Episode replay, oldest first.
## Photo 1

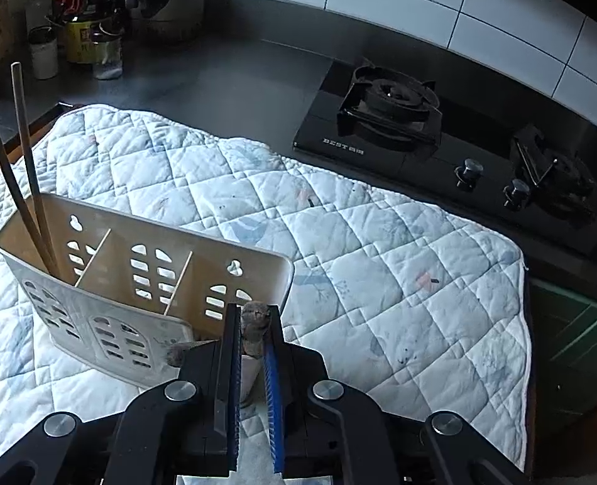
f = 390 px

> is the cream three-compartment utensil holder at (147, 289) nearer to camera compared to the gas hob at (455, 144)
yes
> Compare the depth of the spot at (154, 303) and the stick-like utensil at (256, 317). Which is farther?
the spot at (154, 303)
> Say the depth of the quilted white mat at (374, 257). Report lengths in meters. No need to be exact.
around 0.46 m
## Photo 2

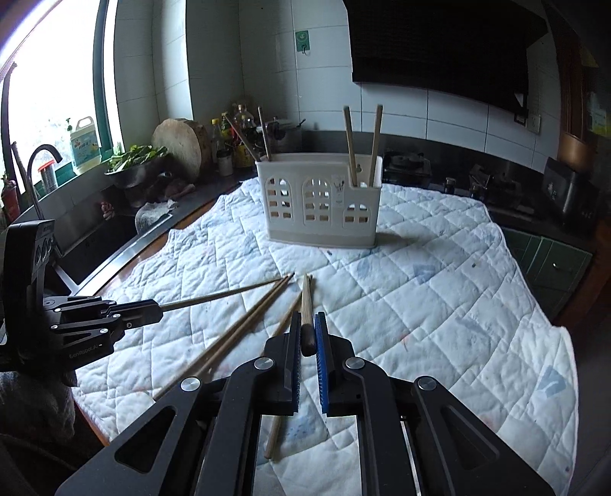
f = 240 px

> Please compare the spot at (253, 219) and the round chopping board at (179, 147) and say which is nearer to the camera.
the spot at (253, 219)
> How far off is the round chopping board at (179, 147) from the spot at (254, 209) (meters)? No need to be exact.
around 0.53 m
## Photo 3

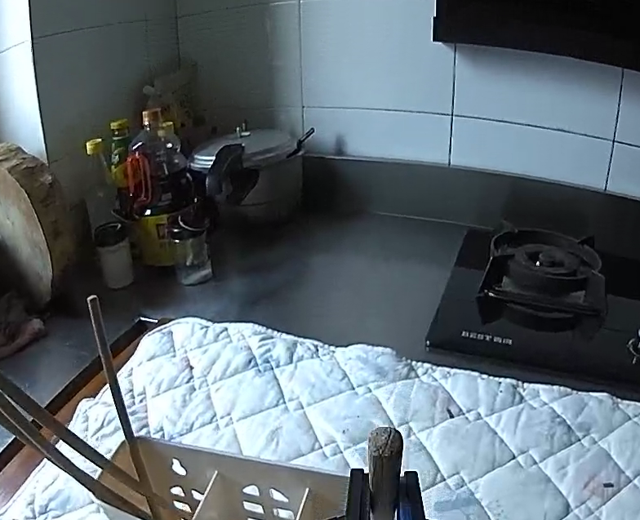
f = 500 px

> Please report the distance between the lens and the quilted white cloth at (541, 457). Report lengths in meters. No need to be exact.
around 0.43 m
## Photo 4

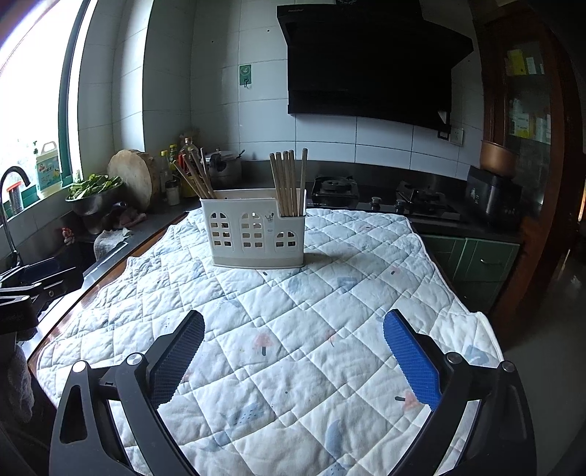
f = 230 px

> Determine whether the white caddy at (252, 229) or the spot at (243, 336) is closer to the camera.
the spot at (243, 336)
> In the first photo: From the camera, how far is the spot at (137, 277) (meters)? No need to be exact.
around 0.28 m
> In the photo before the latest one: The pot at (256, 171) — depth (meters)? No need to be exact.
around 0.94 m
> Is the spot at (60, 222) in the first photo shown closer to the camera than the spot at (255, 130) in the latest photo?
yes
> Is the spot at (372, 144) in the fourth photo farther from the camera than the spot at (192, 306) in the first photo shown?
yes
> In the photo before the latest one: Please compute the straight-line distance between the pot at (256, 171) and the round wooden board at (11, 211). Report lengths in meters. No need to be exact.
around 0.45 m
